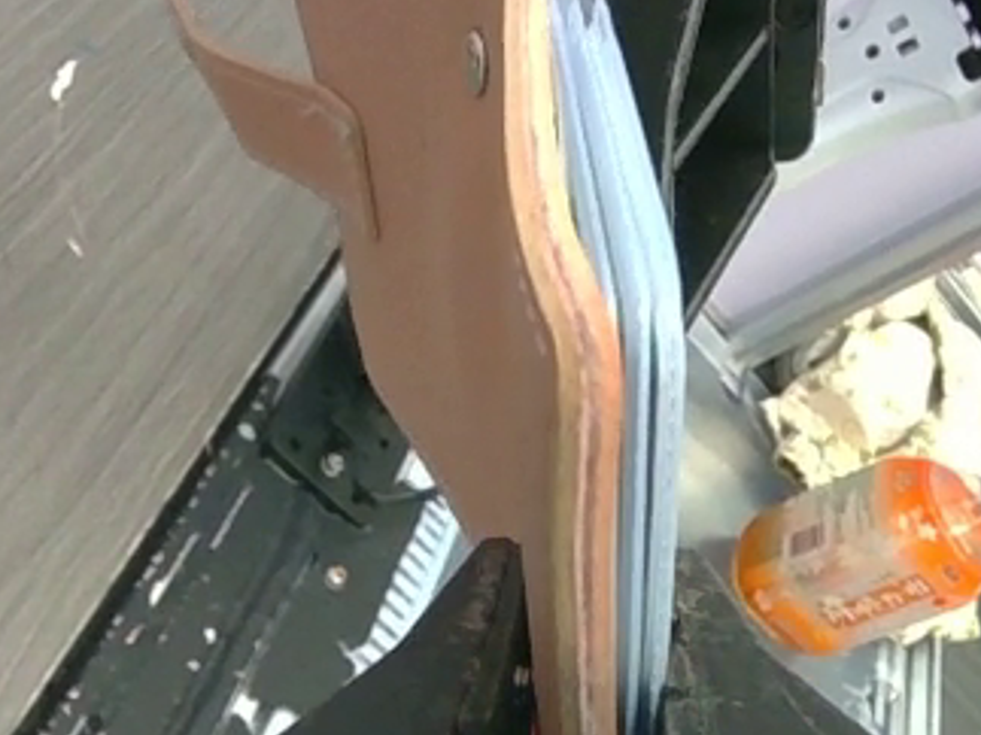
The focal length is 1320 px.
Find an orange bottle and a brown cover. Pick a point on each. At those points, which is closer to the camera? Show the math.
Orange bottle: at (864, 557), depth ≈ 81.1 cm
Brown cover: at (417, 132), depth ≈ 14.4 cm
Depths: 14.4 < 81.1
Closer to the camera: brown cover
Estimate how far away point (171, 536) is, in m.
0.55
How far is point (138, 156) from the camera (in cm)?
62.3
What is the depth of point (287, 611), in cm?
57.5
